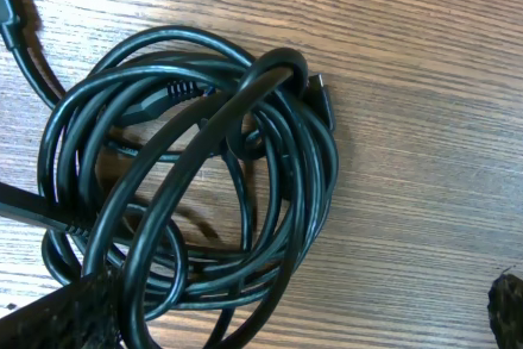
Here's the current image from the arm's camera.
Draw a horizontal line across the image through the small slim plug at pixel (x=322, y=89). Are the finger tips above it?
no
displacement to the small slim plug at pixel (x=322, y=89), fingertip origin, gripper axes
0.5 cm right, then 2.2 cm up, then 9.9 cm forward
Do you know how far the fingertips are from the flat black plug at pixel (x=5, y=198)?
12.8 cm
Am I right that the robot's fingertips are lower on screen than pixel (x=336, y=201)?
yes
